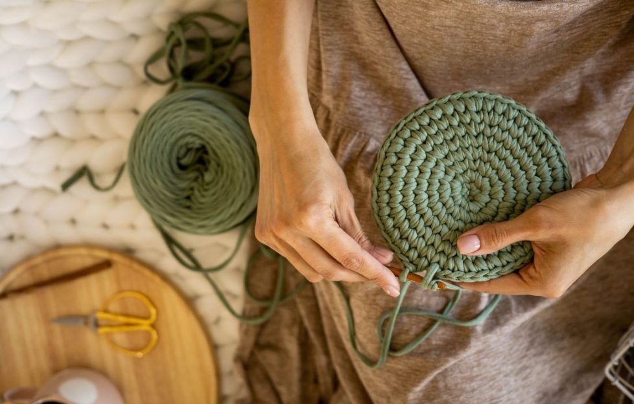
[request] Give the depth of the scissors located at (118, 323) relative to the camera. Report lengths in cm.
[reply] 88.0 centimeters
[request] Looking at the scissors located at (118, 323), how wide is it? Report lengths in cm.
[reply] 5.7 centimeters
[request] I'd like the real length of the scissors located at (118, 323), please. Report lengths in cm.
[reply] 10.0 centimeters
